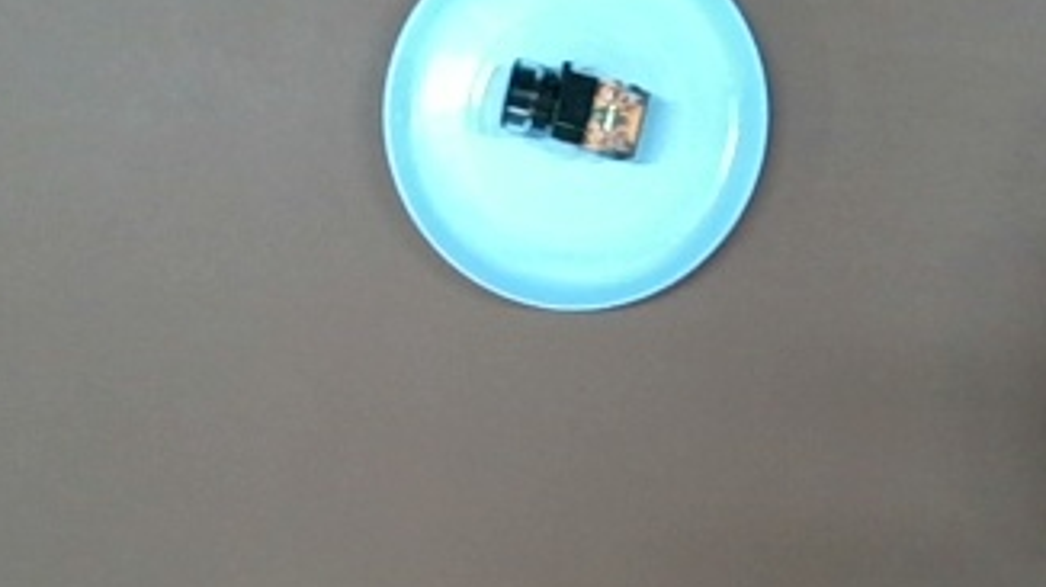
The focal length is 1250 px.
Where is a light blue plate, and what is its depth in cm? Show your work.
Pixel: (556, 226)
Edges: (386, 115), (768, 115)
Apparent size = 768 - 386 = 382 px
Physical size: about 18.5 cm
Distance from the camera = focal length * physical size / apparent size = 1250 * 18.5 / 382 = 60.5 cm
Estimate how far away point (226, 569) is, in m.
0.662
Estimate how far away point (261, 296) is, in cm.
63.5
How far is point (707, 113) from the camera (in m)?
0.605
